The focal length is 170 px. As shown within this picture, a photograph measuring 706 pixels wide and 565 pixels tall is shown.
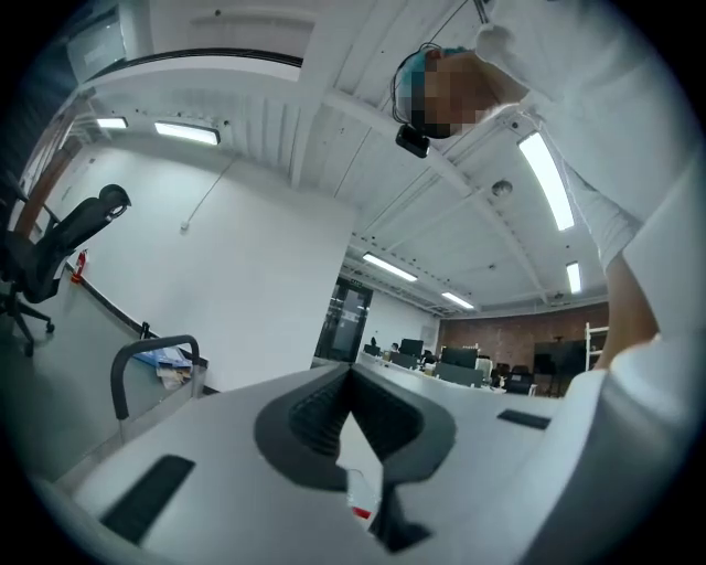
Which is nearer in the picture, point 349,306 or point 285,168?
point 285,168

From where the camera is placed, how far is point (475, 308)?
4.037m

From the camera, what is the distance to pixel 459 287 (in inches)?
146.97

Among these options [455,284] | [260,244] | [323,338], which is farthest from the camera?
[323,338]

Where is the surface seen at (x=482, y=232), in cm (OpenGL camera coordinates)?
(182.7, 71.7, -194.9)

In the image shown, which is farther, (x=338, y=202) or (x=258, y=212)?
(x=338, y=202)

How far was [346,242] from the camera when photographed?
2114 millimetres

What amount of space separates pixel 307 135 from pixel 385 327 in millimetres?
4653

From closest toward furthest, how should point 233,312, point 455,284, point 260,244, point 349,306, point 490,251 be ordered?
point 233,312 < point 260,244 < point 490,251 < point 455,284 < point 349,306

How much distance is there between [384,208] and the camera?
7.129 feet

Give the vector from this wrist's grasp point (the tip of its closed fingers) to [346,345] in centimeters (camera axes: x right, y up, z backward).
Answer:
(-17.8, -168.8, -430.3)

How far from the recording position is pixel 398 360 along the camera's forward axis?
2.964m

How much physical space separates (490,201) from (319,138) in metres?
2.021

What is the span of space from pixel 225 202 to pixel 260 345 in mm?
1661

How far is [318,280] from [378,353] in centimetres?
275.4

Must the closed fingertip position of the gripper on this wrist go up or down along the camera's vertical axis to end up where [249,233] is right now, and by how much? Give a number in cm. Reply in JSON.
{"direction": "up", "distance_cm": 59.9}

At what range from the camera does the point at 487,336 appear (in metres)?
3.972

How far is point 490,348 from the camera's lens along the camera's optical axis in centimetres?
374.3

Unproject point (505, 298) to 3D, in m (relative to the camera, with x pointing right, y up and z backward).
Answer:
(3.972, -0.406, -3.426)

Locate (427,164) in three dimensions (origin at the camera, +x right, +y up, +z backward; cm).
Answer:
(75.8, 120.6, -140.5)

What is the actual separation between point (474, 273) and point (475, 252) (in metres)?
0.781

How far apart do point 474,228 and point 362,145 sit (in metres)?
1.812

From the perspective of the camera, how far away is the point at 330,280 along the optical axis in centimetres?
192.2

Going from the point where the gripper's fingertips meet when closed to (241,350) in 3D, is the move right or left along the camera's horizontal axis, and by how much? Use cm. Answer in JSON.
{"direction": "left", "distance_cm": 110.8}

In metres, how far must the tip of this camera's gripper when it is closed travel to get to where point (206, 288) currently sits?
1.921

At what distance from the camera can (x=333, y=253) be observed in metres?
2.004

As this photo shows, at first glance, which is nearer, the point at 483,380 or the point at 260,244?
the point at 260,244
